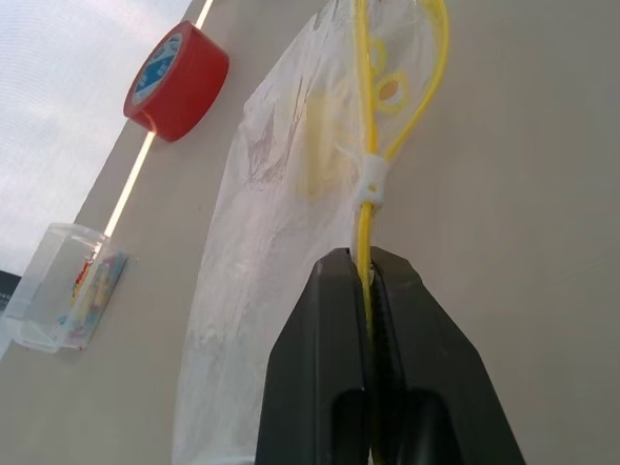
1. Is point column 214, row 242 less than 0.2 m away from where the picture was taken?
No
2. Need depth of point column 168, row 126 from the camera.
About 0.385 m.
